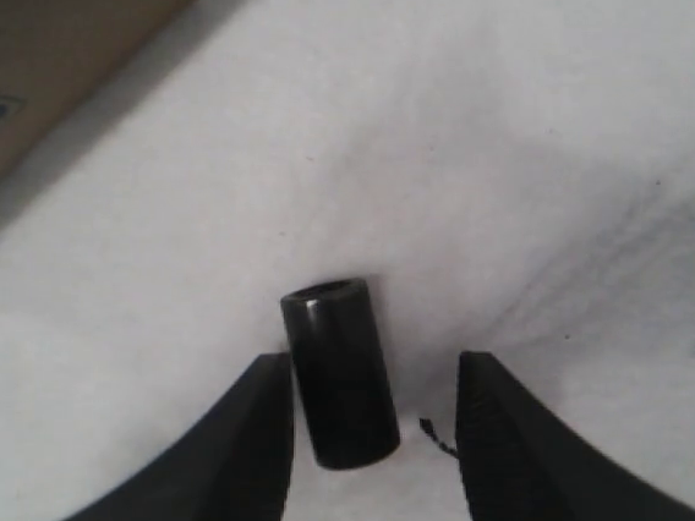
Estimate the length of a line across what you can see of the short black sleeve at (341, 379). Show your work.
Physical size ≈ 3.8 cm
Opposite edges: (321, 284), (361, 466)
Size in the image = √((361 - 321)² + (466 - 284)²) = 186 px
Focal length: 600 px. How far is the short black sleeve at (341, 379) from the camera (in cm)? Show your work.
Depth = focal length × physical size / size in the image = 600 × 3.8 / 186 = 12.3 cm
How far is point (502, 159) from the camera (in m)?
0.13
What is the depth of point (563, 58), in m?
0.12
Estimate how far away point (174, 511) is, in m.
0.07
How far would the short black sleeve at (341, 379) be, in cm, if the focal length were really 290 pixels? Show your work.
Depth = focal length × physical size / size in the image = 290 × 3.8 / 186 = 5.9 cm
